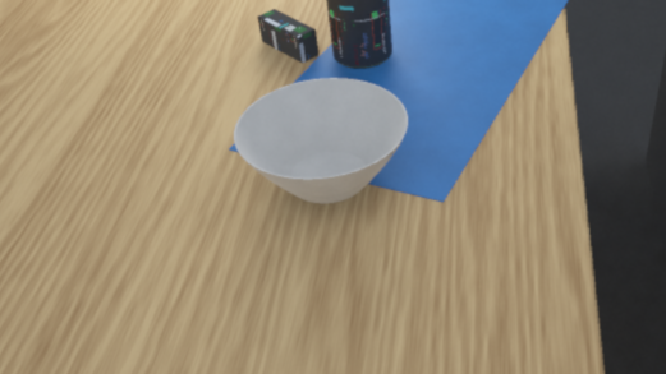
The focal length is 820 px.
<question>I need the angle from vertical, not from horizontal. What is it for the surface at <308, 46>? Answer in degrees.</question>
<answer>0°</answer>
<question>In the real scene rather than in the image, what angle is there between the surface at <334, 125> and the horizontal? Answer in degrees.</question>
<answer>54°</answer>
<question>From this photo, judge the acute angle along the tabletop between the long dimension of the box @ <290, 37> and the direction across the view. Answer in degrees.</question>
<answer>50°</answer>
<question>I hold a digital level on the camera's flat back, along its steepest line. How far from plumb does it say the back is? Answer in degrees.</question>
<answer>39°</answer>
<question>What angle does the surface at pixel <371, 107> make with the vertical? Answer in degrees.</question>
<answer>32°</answer>
